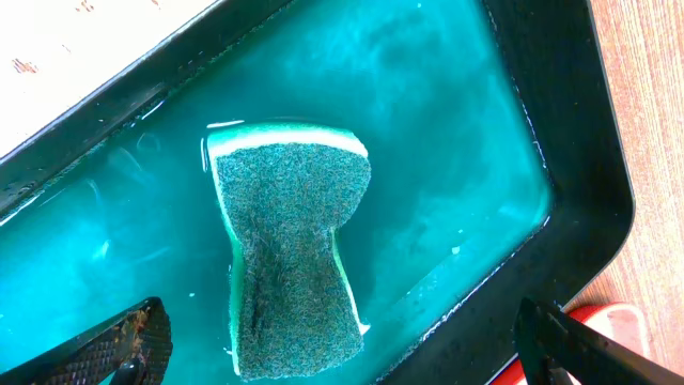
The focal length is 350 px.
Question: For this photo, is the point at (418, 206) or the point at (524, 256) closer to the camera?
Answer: The point at (418, 206)

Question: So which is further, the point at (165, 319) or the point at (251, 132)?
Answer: The point at (251, 132)

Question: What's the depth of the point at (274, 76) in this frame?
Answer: 12.9 cm

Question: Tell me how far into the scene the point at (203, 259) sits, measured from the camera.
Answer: 13.8 cm

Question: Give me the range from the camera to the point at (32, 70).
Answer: 10.4 cm

